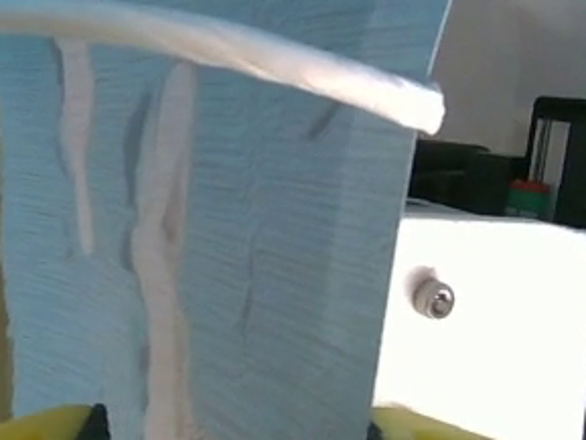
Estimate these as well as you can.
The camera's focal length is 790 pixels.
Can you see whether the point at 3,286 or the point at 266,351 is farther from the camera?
point at 3,286
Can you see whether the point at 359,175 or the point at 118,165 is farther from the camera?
point at 118,165
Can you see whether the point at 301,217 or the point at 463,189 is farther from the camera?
point at 463,189
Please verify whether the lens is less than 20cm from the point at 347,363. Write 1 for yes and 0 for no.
1
